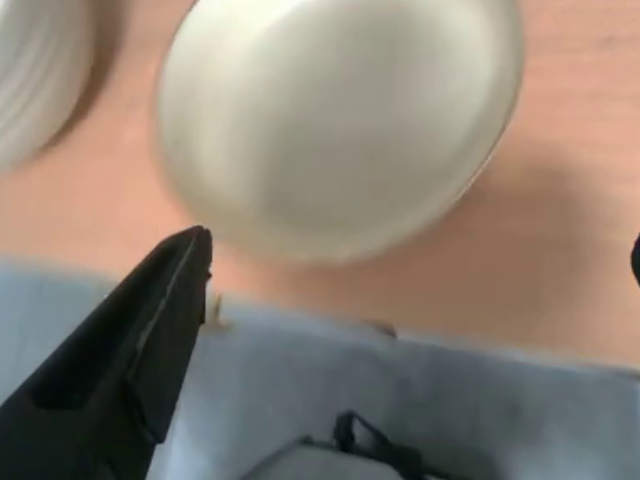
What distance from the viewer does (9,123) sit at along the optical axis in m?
0.239

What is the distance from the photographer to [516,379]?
864 mm

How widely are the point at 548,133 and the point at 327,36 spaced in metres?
0.117

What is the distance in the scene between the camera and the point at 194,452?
106.7 cm

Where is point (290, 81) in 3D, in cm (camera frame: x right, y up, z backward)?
(-1.3, 7.4, -26.5)

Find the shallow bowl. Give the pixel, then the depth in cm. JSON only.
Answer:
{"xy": [337, 101], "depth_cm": 25.2}

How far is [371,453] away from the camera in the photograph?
2.517 feet

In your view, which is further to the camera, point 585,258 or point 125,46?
point 125,46

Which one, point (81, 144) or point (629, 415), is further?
point (629, 415)

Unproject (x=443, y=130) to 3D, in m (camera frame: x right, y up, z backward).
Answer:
(0.052, 0.046, -0.228)

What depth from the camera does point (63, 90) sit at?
25.7cm

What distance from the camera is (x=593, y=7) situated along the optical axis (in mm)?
226

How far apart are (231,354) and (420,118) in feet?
2.961

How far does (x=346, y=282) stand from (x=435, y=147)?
67 millimetres

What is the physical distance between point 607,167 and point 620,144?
0.45 inches

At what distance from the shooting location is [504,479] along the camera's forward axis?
84.4 cm

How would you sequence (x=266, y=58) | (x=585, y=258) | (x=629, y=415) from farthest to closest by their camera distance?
(x=629, y=415) > (x=266, y=58) > (x=585, y=258)

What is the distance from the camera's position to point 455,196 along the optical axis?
203mm
